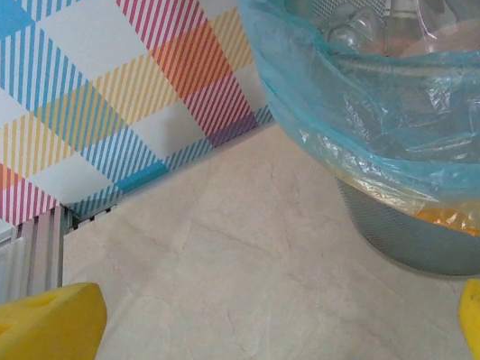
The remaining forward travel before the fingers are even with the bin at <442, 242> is 155 millimetres.
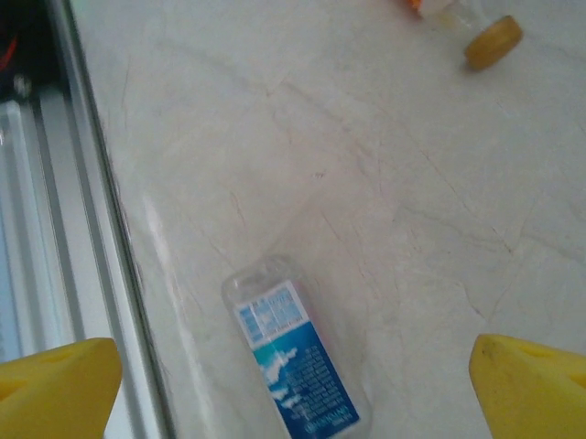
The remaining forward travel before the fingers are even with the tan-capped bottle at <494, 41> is 241 millimetres.
